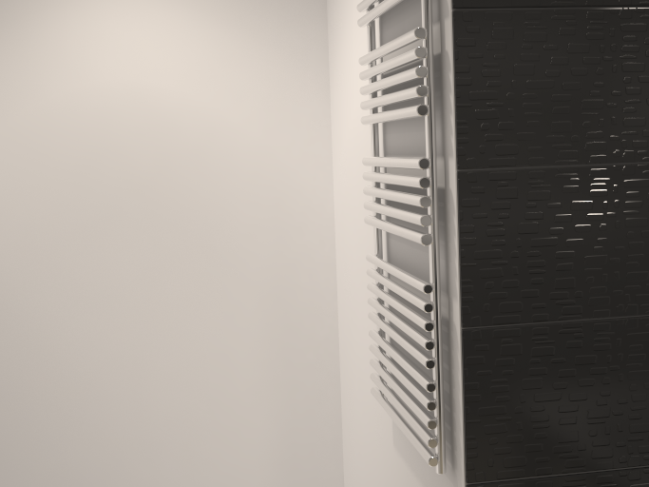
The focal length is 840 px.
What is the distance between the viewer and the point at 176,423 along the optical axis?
8.68 feet

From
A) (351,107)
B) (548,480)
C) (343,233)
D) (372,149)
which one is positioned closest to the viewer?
(548,480)

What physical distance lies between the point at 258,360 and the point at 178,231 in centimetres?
48

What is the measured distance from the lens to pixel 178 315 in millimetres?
2610

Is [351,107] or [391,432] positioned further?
[351,107]

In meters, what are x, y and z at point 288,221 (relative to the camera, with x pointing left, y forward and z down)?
(0.11, 2.64, -0.07)

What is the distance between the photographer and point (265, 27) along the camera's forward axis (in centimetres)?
256

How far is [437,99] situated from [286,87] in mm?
1111

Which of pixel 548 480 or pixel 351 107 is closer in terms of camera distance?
pixel 548 480

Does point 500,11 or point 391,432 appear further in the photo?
point 391,432

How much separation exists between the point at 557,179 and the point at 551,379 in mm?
360

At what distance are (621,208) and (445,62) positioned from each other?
16.4 inches

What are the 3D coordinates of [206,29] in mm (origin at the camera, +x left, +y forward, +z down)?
(361, 2533, -655)

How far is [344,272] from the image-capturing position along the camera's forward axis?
101 inches

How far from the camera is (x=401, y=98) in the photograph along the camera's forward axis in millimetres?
1613

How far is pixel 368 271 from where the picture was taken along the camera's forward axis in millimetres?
1996

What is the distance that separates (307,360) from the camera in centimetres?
270

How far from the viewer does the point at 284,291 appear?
8.72 feet

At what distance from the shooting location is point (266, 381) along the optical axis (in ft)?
8.79

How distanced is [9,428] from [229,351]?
0.69m

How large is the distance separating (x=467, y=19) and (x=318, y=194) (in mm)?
1248

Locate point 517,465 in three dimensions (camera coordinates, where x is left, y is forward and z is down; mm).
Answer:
(-346, 1553, 397)

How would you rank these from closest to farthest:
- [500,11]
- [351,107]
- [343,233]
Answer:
[500,11]
[351,107]
[343,233]
